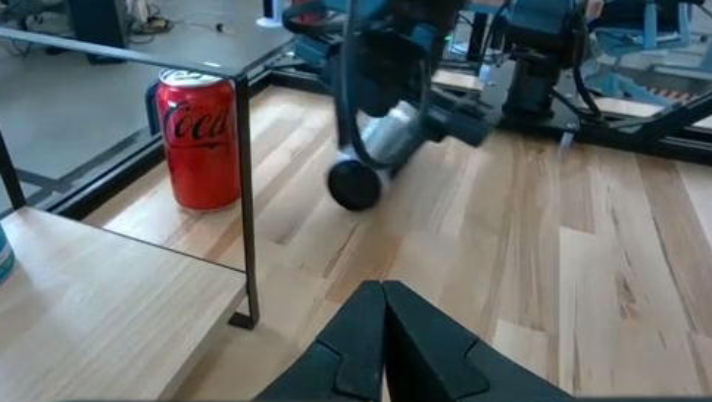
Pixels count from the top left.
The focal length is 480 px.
hey which is further back, the spot at pixel (449,348) or the spot at pixel (131,284) the spot at pixel (131,284)
Which is the closer of the two, the spot at pixel (308,342) or the spot at pixel (161,40)? the spot at pixel (308,342)
Quick sanity check: the spot at pixel (486,196) more than 40 centimeters out from the camera? (Y/N) Y
As seen in the photo, which lies farther from the camera: the spot at pixel (262,25) or the spot at pixel (59,181)? the spot at pixel (262,25)
